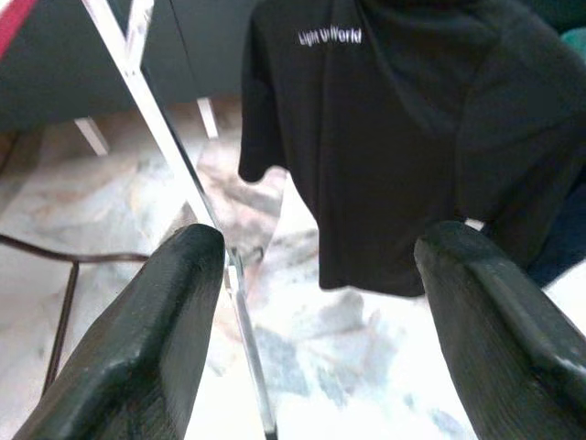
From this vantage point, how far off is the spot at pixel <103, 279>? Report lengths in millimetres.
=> 1010 millimetres
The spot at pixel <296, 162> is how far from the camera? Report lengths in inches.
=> 23.7 inches
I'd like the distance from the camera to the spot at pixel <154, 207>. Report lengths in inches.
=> 45.5 inches
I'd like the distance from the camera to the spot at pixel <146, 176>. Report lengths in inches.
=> 48.7 inches
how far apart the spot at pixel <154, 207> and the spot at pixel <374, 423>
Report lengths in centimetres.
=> 85.4 centimetres
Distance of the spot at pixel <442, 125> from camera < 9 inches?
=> no
